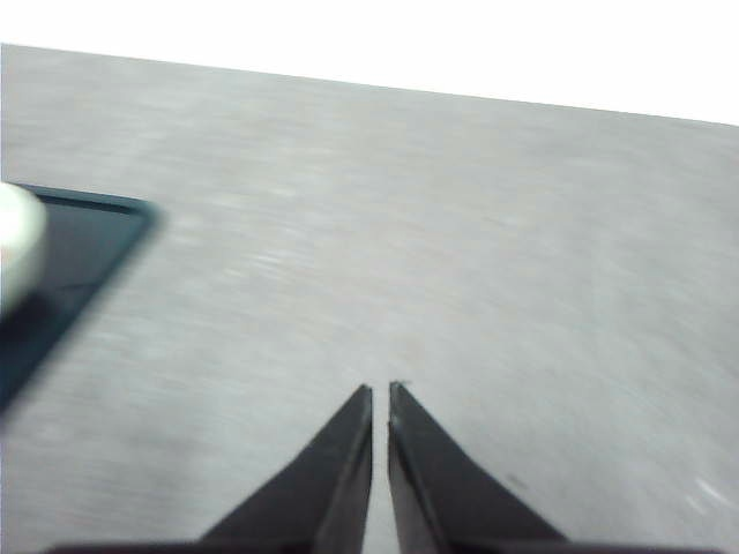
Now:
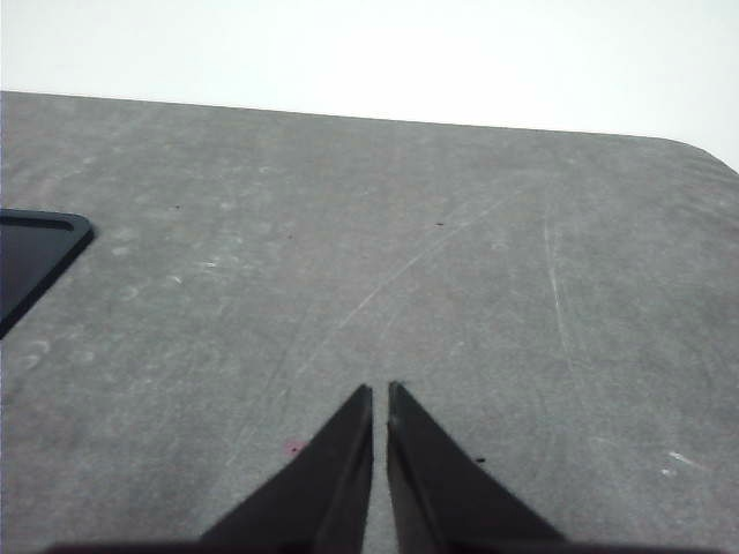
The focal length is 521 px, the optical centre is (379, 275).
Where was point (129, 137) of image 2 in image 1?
[191, 112]
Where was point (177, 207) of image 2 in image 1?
[235, 192]
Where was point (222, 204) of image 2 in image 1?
[280, 191]
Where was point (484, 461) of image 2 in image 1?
[515, 479]
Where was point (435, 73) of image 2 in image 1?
[498, 48]
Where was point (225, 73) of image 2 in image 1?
[284, 43]
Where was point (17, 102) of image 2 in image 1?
[86, 68]
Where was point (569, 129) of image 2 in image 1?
[637, 111]
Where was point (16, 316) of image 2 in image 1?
[92, 305]
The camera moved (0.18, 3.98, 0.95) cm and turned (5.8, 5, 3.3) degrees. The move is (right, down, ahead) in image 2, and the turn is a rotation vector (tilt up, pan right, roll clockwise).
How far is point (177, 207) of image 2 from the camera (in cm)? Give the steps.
Same point in image 1: (235, 192)
Lens distortion: small
Corrected for the turn = (235, 192) rotated by (-5.8, -5, -3.3) degrees = (183, 254)
Shift in y = 254 - 207 = 47 px
Pixels from centre = 254 - 275 = -21 px
Depth = (focal length * move down - pixels from centre * move ahead) / shift = (521 * 3.98 - (-21) * 0.95) / 47 = (2073.58 - (-19.95)) / 47 = 2093.53 / 47 = 44.5 cm
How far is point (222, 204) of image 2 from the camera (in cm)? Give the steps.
Same point in image 1: (280, 191)
Lens distortion: small
Corrected for the turn = (280, 191) rotated by (-5.8, -5, -3.3) degrees = (230, 250)
Shift in y = 250 - 204 = 46 px
Pixels from centre = 250 - 275 = -25 px
Depth = (focal length * move down - pixels from centre * move ahead) / shift = (521 * 3.98 - (-25) * 0.95) / 46 = (2073.58 - (-23.75)) / 46 = 2097.33 / 46 = 45.6 cm
